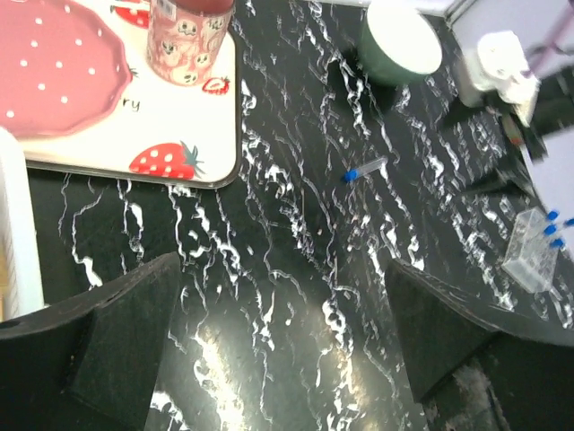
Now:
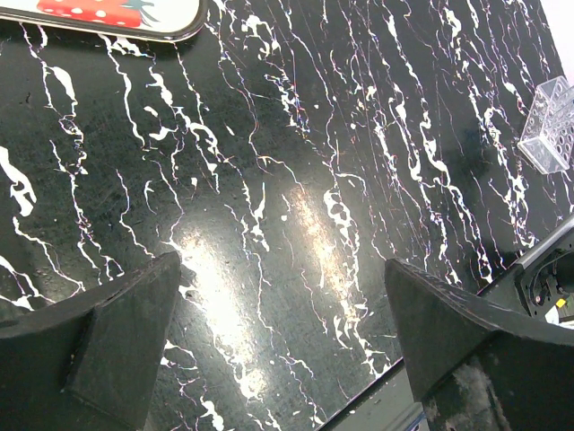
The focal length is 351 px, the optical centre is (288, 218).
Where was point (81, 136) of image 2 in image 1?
[142, 253]
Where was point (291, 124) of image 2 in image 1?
[298, 247]
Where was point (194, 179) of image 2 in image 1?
[219, 287]
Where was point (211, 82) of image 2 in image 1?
[238, 214]
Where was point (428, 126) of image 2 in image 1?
[415, 249]
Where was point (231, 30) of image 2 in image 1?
[257, 177]
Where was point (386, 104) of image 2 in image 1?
[377, 231]
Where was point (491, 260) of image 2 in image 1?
hidden
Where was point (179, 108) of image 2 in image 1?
[213, 233]
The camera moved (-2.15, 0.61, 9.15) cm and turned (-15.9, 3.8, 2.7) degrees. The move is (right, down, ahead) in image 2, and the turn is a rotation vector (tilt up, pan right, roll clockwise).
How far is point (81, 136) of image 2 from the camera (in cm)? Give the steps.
In image 1: (142, 253)
Lens distortion: small
Corrected for the turn = (142, 253) rotated by (15.9, -3.8, -2.7) degrees = (112, 162)
Parallax in x = 112 - 81 = 31 px
Pixels from centre = 112 - 288 = -176 px
Depth = (focal length * move right - pixels from centre * move ahead) / parallax = (351 * (-2.15) - (-176) * 9.15) / 31 = (-754.65 - (-1610.4)) / 31 = 855.75 / 31 = 27.6 cm
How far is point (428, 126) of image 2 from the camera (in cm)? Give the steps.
In image 1: (415, 249)
Lens distortion: small
Corrected for the turn = (415, 249) rotated by (15.9, -3.8, -2.7) degrees = (390, 146)
Parallax in x = 390 - 428 = -38 px
Pixels from centre = 390 - 288 = 102 px
Depth = (focal length * move right - pixels from centre * move ahead) / parallax = (351 * (-2.15) - 102 * 9.15) / (-38) = (-754.65 - 933.3) / (-38) = -1687.95 / (-38) = 44.4 cm
